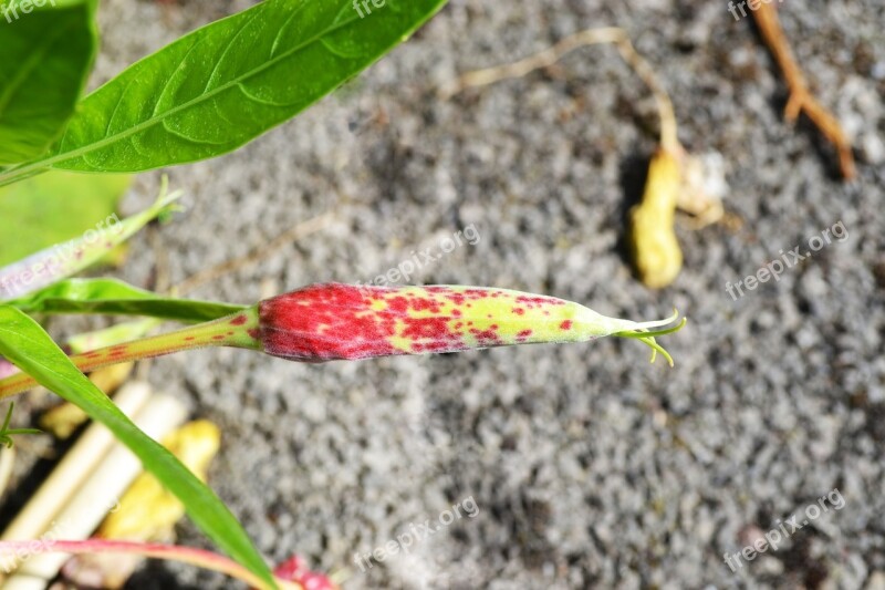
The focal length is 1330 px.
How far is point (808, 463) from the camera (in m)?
0.287
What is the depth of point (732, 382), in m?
0.294
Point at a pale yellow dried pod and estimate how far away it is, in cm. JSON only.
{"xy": [657, 223], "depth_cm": 29.9}
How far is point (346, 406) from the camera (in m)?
0.290
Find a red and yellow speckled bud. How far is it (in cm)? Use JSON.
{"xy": [427, 320], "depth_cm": 18.7}
